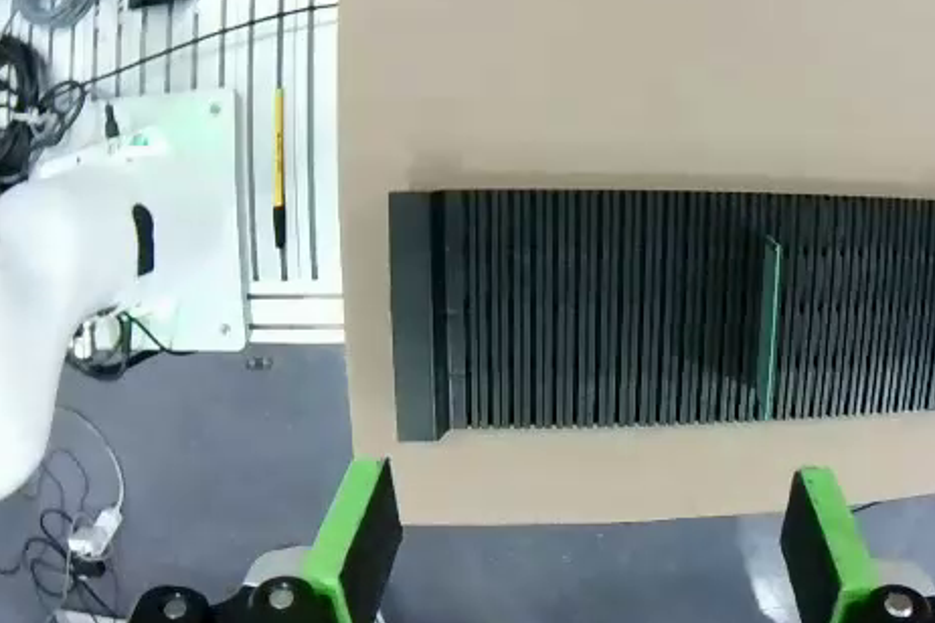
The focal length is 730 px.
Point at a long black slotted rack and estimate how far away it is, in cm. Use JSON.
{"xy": [600, 308], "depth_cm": 52.4}
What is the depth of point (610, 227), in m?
0.515
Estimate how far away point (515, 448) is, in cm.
55.6
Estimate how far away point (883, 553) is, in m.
1.662
